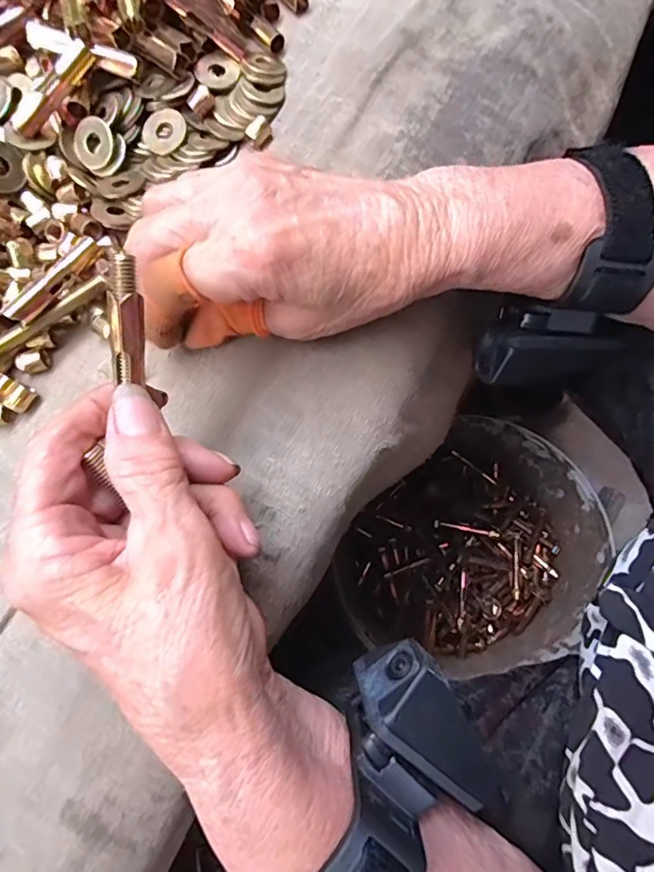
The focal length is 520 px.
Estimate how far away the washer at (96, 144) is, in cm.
24.0
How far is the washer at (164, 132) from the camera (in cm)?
24.4
